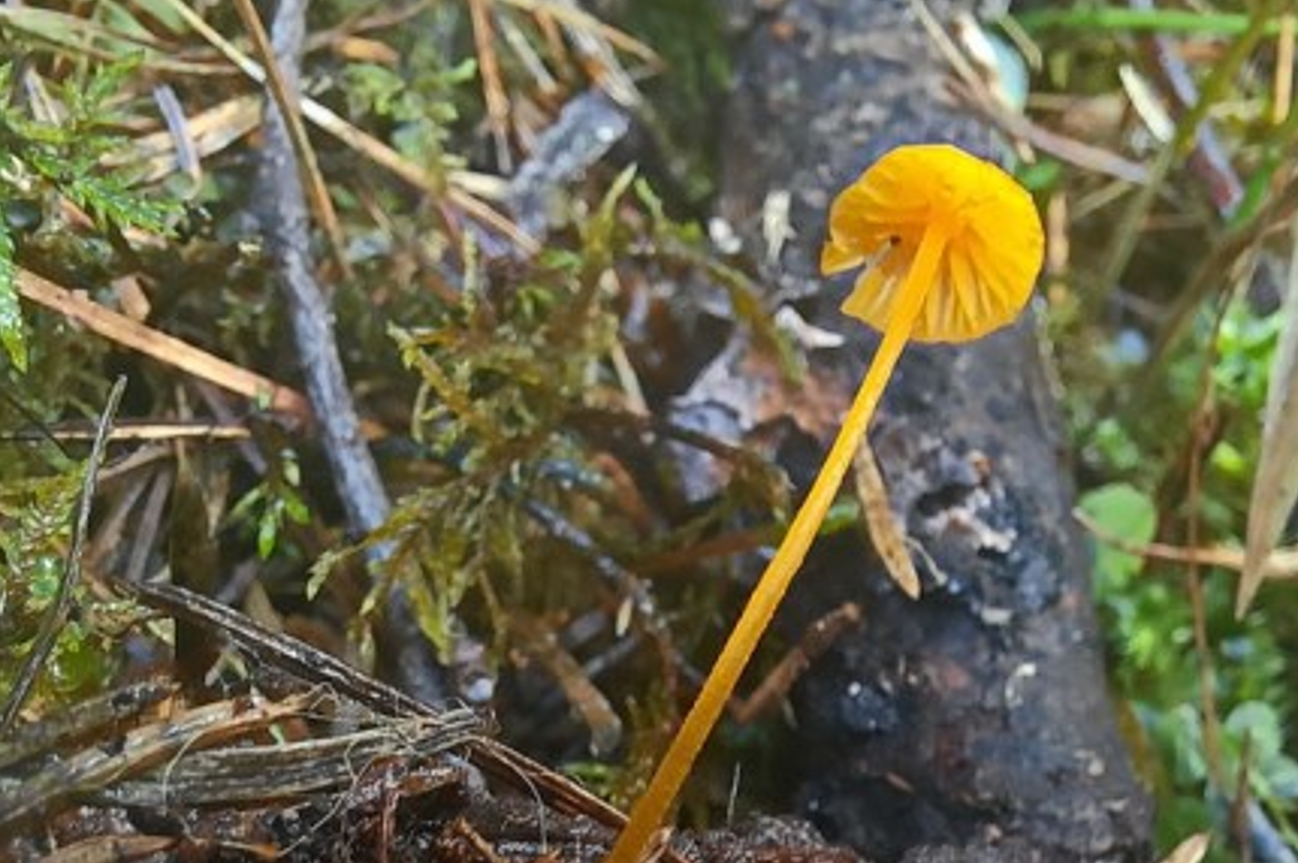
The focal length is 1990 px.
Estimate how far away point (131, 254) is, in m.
0.102
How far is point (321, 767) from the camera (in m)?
0.081
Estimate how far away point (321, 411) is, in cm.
10.2
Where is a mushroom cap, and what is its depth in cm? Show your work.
Pixel: (970, 239)
Edges: (831, 212), (1039, 270)
Apparent size = √((1039 - 831)² + (270 - 212)²) = 216 px
Real size ≈ 1.0 cm
Depth = focal length × real size / apparent size = 1990 × 1.0 / 216 = 9.2 cm
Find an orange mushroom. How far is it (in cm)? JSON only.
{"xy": [904, 291], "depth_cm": 8.8}
